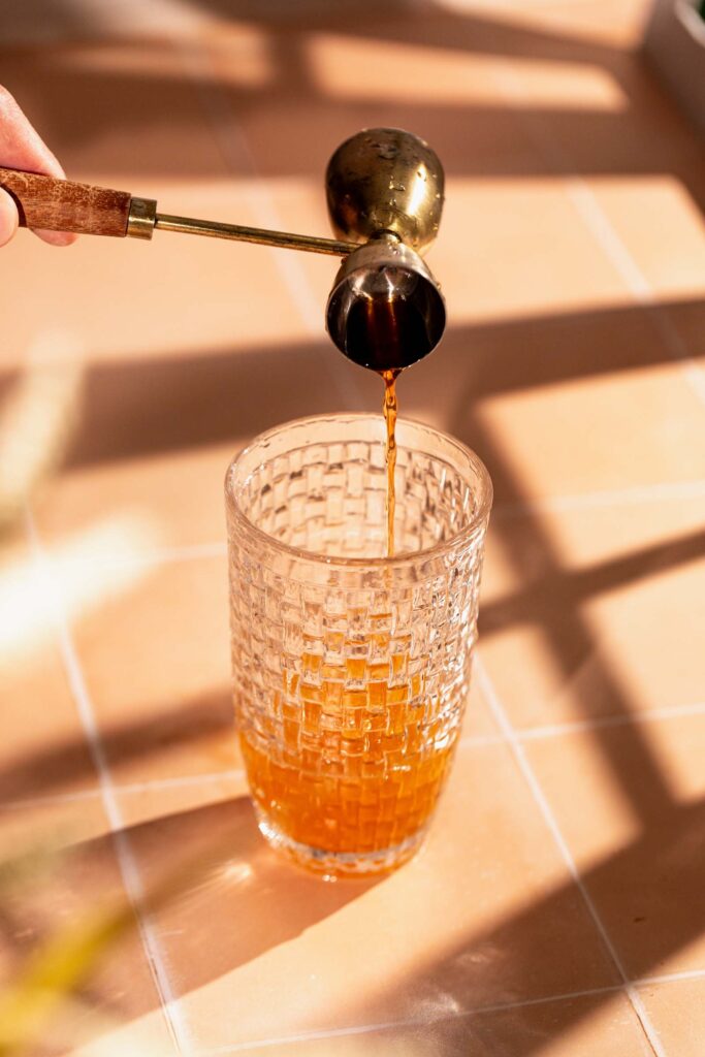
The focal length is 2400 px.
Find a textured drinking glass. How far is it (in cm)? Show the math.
Position in the image: (352, 633)
Edges: (343, 874), (358, 414)
Size in the image = sqrt((358 - 343)^2 + (874 - 414)^2) = 460 px
Real size ≈ 14.7 cm
Depth = focal length * real size / size in the image = 2400 * 14.7 / 460 = 76.7 cm
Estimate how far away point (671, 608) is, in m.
0.923
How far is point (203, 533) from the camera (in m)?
0.946
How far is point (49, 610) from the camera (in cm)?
90.4
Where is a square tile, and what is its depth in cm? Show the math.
Position in the image: (333, 924)
Edges: (160, 936), (578, 903)
Size in the image = sqrt((578 - 160)^2 + (936 - 903)^2) = 419 px
Real size ≈ 13.8 cm
Depth = focal length * real size / size in the image = 2400 * 13.8 / 419 = 79.0 cm
